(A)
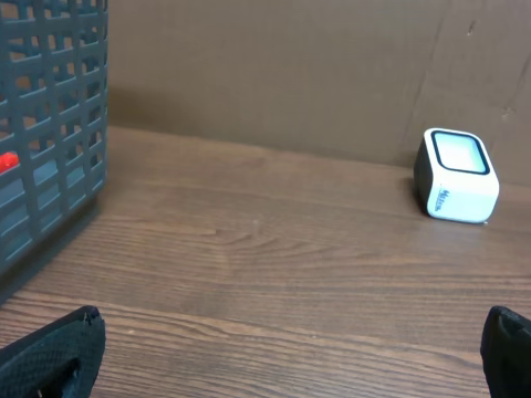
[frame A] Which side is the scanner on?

right

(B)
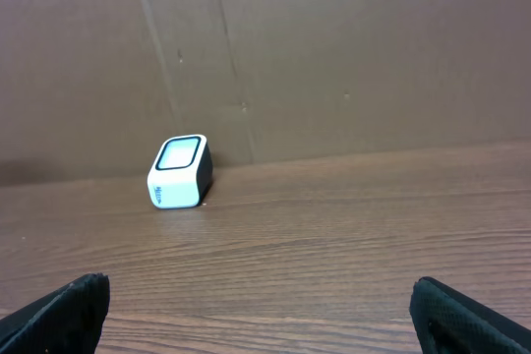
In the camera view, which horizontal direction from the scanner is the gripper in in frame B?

right

